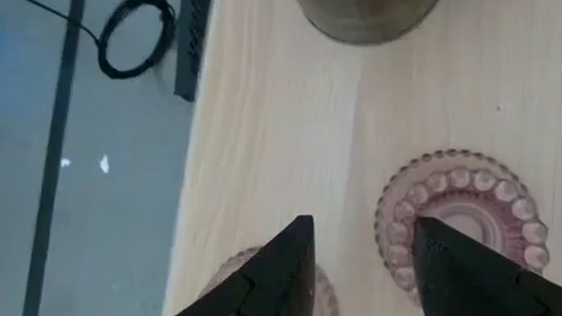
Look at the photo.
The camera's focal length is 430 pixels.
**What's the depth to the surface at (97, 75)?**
Somewhere near 157.2 cm.

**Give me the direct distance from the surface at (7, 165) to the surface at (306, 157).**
Straight line: 179.1 cm.

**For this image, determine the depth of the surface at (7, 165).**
It's roughly 168.1 cm from the lens.

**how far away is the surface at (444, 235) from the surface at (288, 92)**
The distance is about 14.3 cm.

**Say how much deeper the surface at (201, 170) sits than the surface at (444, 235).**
That's about 14.4 cm.

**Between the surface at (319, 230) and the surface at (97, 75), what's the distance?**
Somewhere around 155.3 cm.

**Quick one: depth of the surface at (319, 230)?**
20.7 cm, roughly.

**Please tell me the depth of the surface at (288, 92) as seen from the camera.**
21.9 cm or so.

